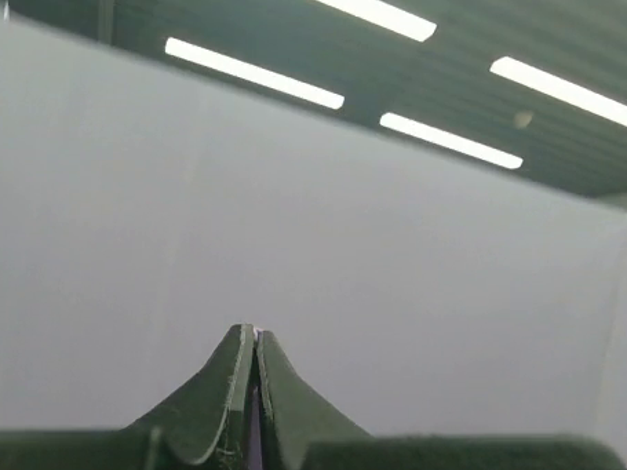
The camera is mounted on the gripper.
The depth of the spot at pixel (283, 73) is 364 centimetres.
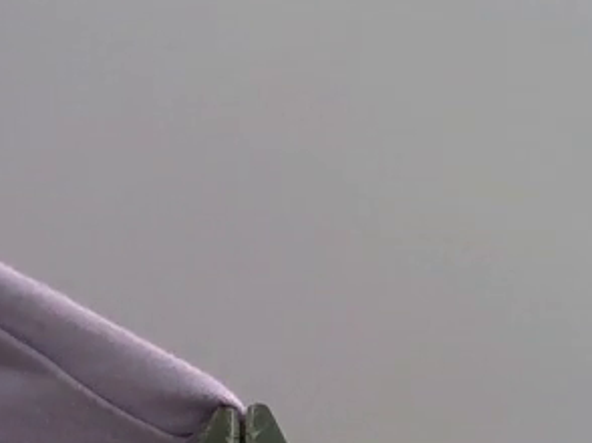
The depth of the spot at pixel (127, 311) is 68 centimetres.
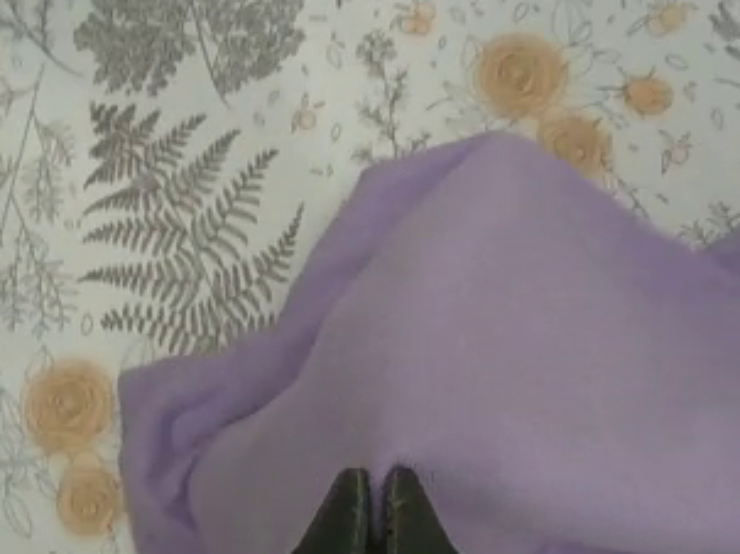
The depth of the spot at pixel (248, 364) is 39 centimetres.
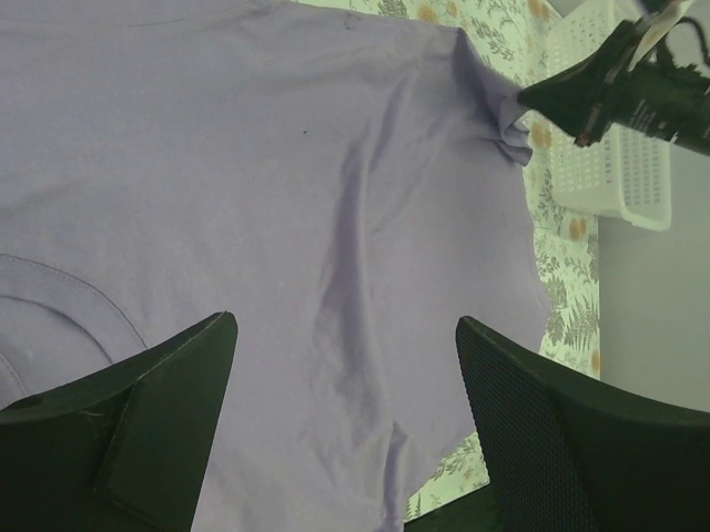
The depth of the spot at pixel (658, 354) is 74 centimetres.
